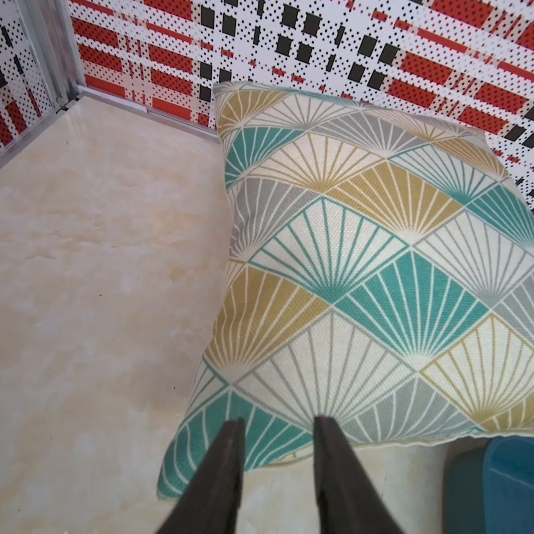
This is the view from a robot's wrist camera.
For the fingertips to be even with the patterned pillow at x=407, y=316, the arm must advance 10.6 cm.
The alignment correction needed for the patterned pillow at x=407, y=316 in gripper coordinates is 9.0 cm right and 3.4 cm down.
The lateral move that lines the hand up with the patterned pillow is 9.0 cm right.
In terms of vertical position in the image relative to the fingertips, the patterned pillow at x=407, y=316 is further up.
